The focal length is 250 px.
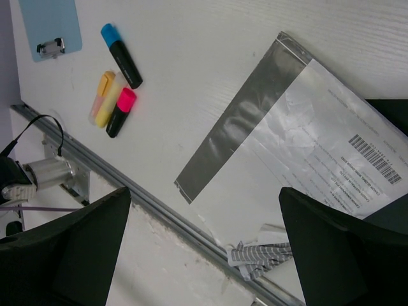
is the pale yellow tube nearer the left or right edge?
left
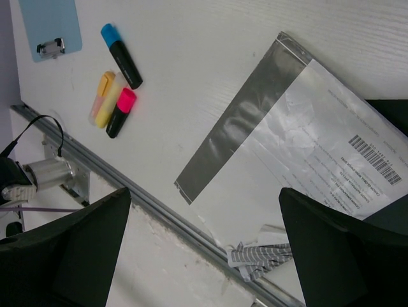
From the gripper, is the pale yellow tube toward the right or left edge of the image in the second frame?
left
